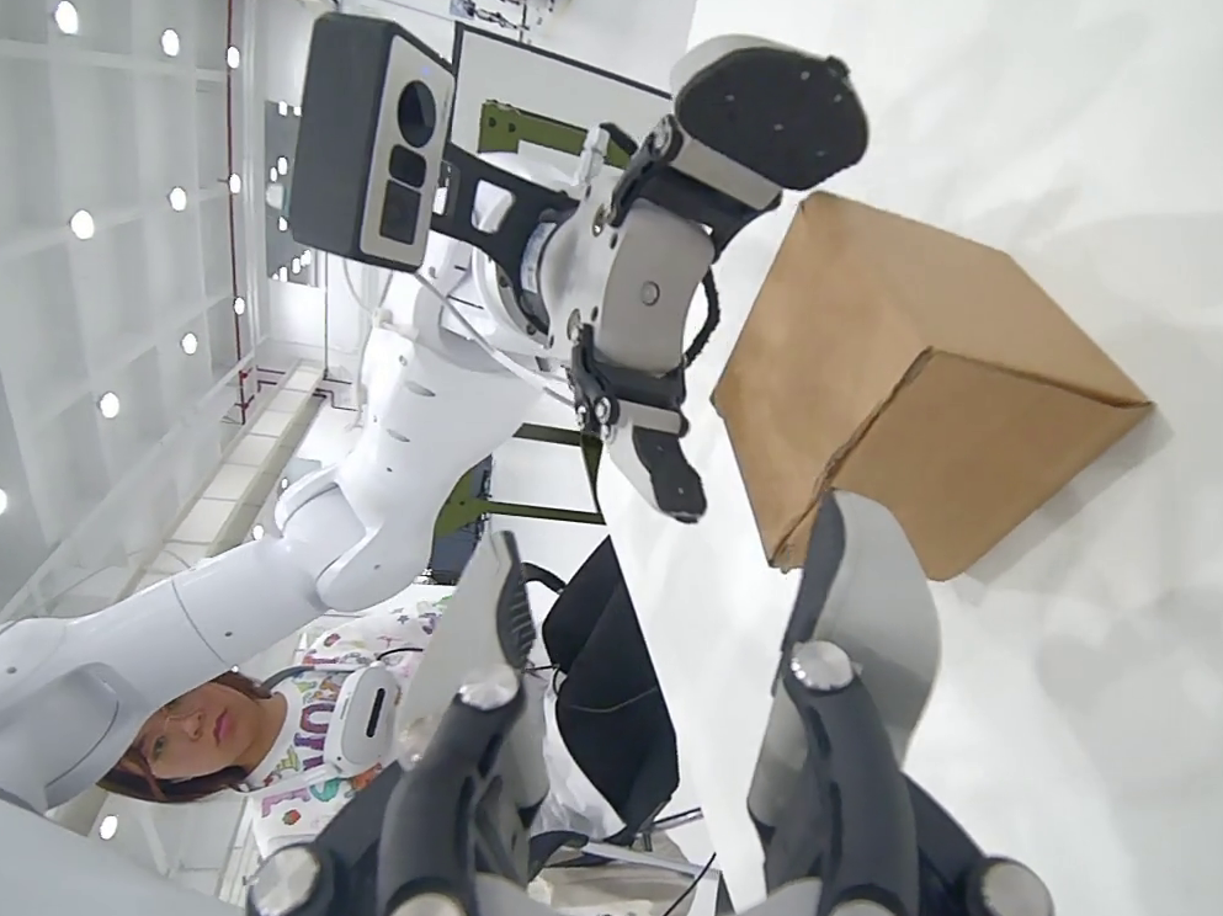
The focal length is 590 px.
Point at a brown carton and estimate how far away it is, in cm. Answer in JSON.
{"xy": [899, 363], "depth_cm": 13.2}
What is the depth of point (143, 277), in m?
4.403
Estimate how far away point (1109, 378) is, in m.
0.150
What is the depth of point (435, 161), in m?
0.185
